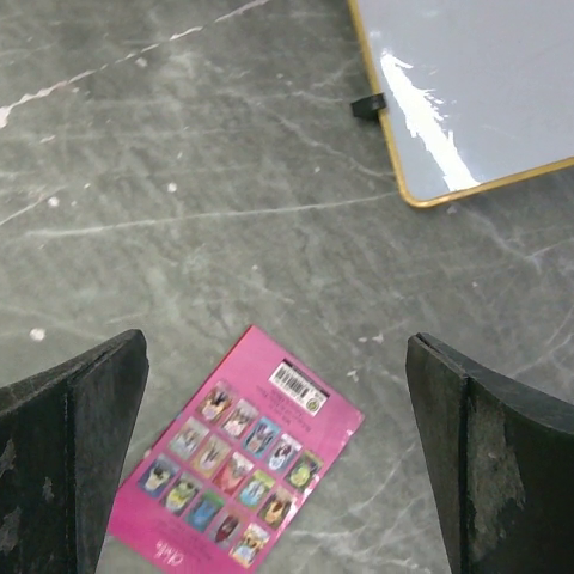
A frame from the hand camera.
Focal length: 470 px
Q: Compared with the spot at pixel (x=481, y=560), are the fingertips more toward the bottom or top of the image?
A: The fingertips are nearer the top of the image than the spot at pixel (x=481, y=560).
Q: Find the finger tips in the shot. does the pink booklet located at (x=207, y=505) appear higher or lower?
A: The pink booklet located at (x=207, y=505) is lower in the shot.
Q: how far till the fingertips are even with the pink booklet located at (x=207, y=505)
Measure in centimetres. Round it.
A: Around 2 centimetres forward.
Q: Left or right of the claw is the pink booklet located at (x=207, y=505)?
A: Left, judging by the image.
